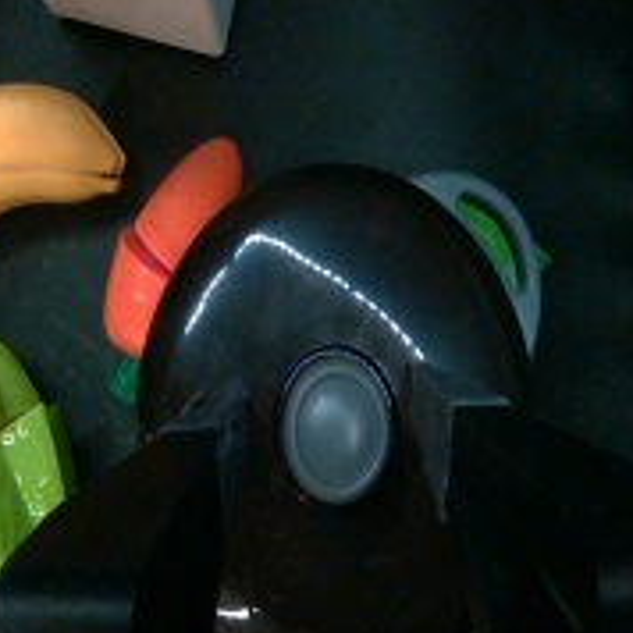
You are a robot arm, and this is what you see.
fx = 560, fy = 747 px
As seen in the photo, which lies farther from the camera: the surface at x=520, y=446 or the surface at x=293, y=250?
The surface at x=293, y=250 lies farther out.
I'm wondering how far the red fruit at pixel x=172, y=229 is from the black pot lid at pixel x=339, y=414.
roughly 3.7 inches
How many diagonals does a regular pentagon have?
A regular pentagon has five diagonals.
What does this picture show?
It shows a glossy dark lid-like object with a grey knob between gripper fingers, with colourful toy-like food on a dark surface around it.
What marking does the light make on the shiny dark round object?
It makes a bent, dotted line of bright white reflections.
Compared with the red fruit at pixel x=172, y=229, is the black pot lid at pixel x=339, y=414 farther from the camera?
No.
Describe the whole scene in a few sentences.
A shiny, dark round object with a grey knob in its centre is held close to the camera, between dark gripper fingers. Around it on a dark surface are a yellow-orange banana-like item, an orange-red carrot-like item and a bright green item, which look like toy food. A grey handle-like loop shows behind the round object, and part of a pale object is visible at the top.
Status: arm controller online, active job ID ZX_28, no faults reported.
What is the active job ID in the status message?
ZX_28
